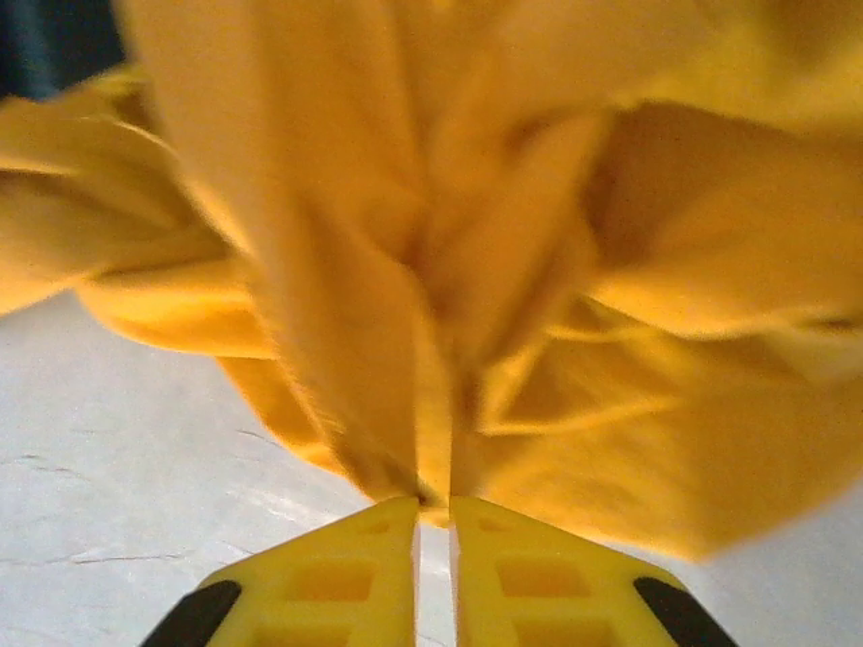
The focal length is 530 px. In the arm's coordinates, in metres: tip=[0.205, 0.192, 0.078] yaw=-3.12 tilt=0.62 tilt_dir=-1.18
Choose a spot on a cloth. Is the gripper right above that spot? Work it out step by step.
Cloth: pixel (544, 235)
Going straight down, the gripper lands at: (481, 475)
Error right in the image ≈ 0.020 m
Error up in the image ≈ 0.057 m
Image right, in the arm's axes = (cos(yaw), sin(yaw)) = (cos(-3.12), sin(-3.12)) = (-1.000, -0.022)
Image up, in the arm's axes = (-sin(yaw), cos(yaw)) = (0.022, -1.000)
Move = error right × image right + error up × image up = 0.020 × (-1.000, -0.022) + 0.057 × (0.022, -1.000) = (-0.019, -0.057) m
Goal = tip + move = (0.205, 0.192) + (-0.019, -0.057) = (0.186, 0.135) m
Length of the move = √((-0.019)² + (-0.057)²) = 0.060 m
Lined up (within 0.02 m)? 0.060 ≥ 0.02, so no
